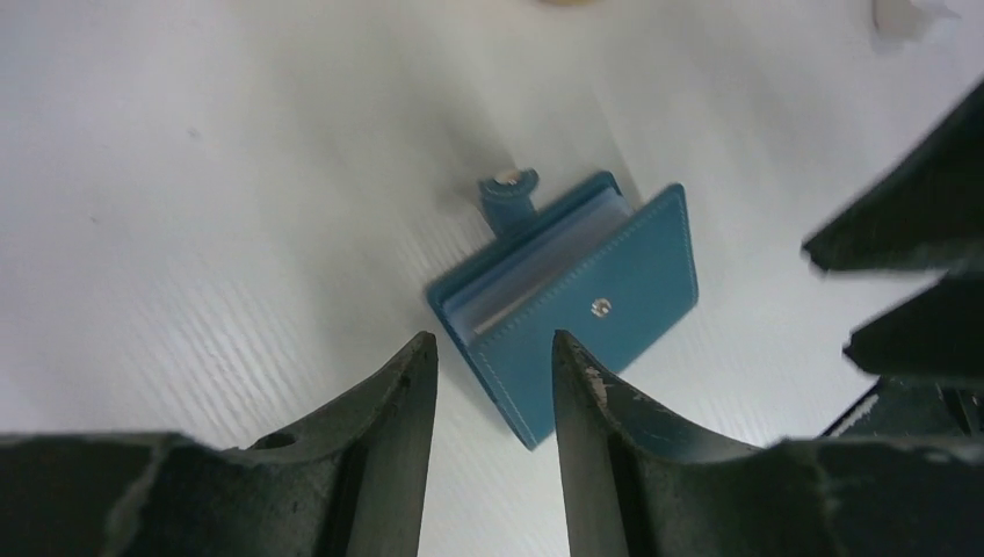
* **left or right from the fingertips to the card holder at 609,290:** right
* **end effector approach offset of the card holder at 609,290:** 4 cm
